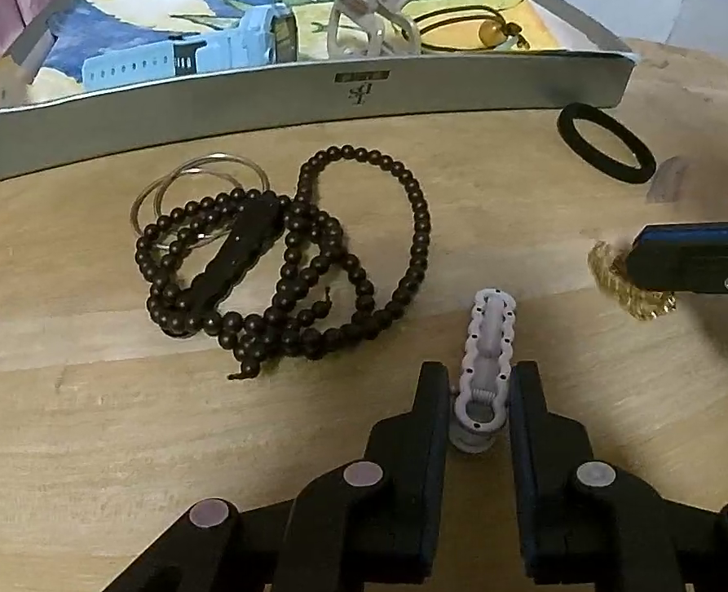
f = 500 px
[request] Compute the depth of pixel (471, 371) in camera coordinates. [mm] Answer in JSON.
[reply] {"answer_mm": 134}
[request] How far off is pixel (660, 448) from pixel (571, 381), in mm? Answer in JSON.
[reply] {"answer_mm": 36}
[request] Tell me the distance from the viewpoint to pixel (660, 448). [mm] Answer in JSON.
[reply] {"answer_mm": 125}
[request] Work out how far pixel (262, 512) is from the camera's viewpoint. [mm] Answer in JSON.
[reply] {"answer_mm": 80}
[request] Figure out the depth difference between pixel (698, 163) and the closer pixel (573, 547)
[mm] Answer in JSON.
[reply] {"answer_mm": 163}
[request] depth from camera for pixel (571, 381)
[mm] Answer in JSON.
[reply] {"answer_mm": 141}
